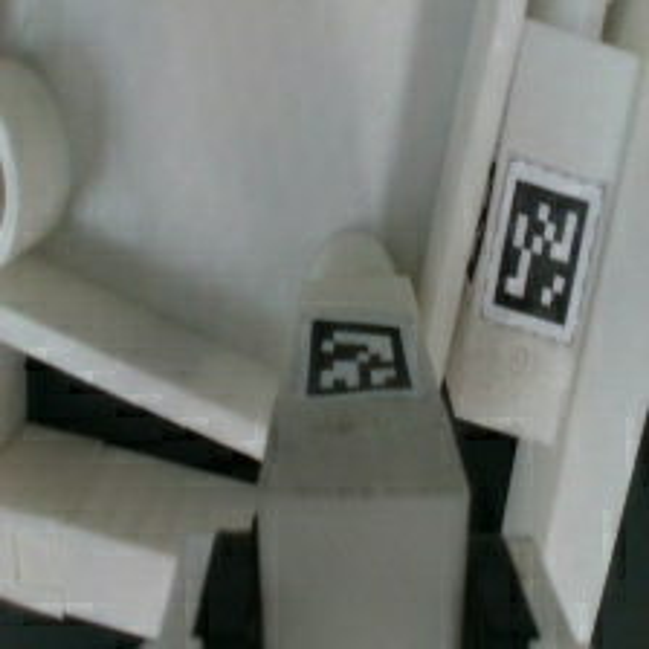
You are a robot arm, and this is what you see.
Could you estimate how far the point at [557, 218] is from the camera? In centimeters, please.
12.3 cm
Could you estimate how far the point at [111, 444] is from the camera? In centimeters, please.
17.3 cm
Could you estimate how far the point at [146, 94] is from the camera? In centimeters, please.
14.8 cm
